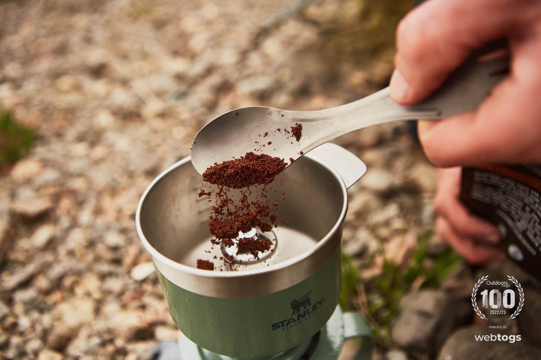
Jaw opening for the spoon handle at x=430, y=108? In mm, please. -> 20mm
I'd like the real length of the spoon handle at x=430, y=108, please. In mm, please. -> 108mm
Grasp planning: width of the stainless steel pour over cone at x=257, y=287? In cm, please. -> 11.0cm
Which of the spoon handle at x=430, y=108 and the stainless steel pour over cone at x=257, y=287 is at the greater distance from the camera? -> the spoon handle
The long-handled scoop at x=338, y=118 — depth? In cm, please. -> 33.2cm
